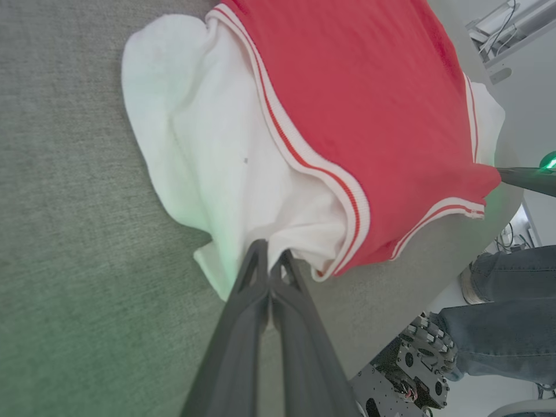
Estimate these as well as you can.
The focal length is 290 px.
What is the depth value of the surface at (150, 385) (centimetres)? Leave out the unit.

10.7

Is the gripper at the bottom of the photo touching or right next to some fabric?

Yes, the gripper's tips are right at the edge of the fabric.

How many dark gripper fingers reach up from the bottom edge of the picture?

Two fingers

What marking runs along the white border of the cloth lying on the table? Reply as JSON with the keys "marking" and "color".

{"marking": "thin stripe", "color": "red"}

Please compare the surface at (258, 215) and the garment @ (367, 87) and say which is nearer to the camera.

surface at (258, 215)

